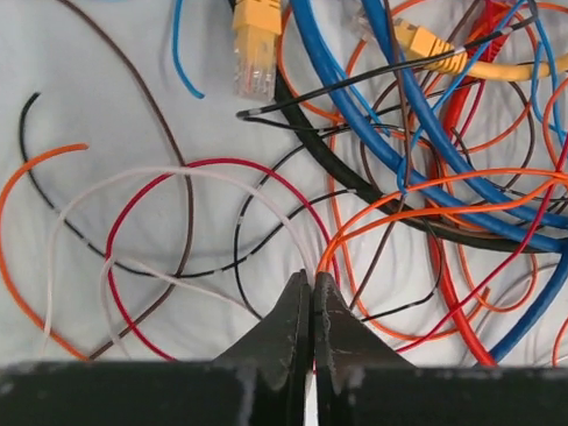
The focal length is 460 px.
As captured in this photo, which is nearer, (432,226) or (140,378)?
(140,378)

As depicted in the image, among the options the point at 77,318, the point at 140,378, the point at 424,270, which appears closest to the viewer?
the point at 140,378

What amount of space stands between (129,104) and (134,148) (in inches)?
0.59

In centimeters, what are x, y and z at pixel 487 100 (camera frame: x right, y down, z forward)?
(8.5, -4.7, 18.6)

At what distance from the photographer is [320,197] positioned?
7.03 inches

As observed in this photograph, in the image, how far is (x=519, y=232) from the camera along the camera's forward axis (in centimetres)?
19.0

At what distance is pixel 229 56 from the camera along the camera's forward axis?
164 mm

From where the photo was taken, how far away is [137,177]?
165mm

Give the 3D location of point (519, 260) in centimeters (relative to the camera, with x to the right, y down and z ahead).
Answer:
(11.2, 2.2, 20.8)

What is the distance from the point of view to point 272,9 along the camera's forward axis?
0.146 meters

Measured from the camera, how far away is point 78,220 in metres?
0.163

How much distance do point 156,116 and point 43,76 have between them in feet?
0.118

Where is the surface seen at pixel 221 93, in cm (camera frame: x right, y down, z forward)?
(-2.2, -4.2, 16.5)

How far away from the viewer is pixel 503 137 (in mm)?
184

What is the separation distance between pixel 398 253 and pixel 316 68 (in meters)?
0.086

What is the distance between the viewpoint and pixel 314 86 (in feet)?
0.563

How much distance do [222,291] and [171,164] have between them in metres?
0.052

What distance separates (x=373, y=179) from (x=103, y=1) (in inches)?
4.36

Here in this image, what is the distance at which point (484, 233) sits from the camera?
0.630 ft

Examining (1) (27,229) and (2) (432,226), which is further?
(2) (432,226)

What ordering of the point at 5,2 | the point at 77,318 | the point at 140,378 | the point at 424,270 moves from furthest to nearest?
the point at 424,270
the point at 77,318
the point at 5,2
the point at 140,378

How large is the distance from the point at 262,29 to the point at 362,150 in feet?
0.190

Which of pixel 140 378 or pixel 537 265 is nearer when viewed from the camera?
pixel 140 378
